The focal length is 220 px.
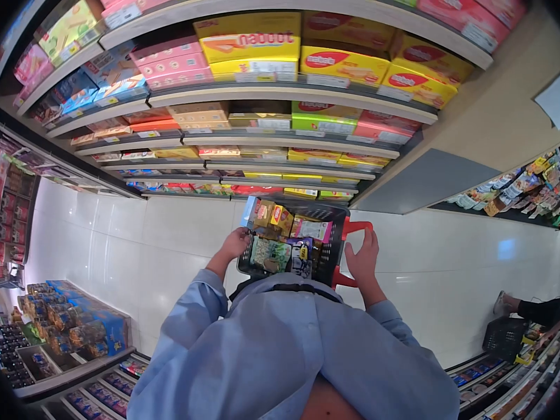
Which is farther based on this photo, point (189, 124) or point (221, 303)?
point (189, 124)

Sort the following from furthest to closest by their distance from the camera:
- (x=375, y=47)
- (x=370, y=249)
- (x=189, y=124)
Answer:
(x=189, y=124) → (x=370, y=249) → (x=375, y=47)

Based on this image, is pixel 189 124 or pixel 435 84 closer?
pixel 435 84

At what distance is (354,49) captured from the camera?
357mm

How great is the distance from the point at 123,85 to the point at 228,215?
3.554 ft

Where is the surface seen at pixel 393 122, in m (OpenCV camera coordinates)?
(0.356, -0.273, 0.563)

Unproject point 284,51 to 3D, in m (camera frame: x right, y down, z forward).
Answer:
(0.006, -0.325, 0.353)

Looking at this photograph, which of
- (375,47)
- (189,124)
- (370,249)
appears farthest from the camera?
(189,124)

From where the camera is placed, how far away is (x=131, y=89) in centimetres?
43.1

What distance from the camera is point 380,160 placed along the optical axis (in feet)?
2.588

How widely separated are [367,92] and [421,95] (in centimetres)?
14.6

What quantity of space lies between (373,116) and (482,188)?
0.969 meters

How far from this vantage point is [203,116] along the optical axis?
615mm

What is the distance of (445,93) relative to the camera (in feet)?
1.162

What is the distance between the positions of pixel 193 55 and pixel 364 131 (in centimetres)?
54.8

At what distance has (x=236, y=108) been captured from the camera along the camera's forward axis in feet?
2.082

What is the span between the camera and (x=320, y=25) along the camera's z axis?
312 mm

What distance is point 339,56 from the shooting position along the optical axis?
361 millimetres

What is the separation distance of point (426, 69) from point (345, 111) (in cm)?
27.8

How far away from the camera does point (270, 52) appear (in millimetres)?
354

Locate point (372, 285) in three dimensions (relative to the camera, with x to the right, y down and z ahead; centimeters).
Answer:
(22.8, 18.8, 47.3)

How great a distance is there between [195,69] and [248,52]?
5.45 inches
